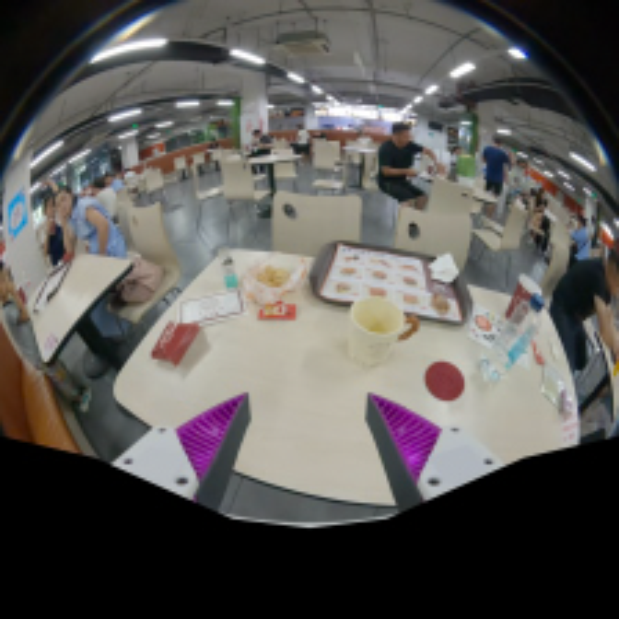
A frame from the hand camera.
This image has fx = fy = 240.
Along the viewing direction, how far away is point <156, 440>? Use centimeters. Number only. 7.6
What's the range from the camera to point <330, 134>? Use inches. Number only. 207.7
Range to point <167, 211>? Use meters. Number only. 3.591
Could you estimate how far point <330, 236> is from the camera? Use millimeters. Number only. 901
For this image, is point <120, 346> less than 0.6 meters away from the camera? No.
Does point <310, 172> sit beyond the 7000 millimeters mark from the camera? No.
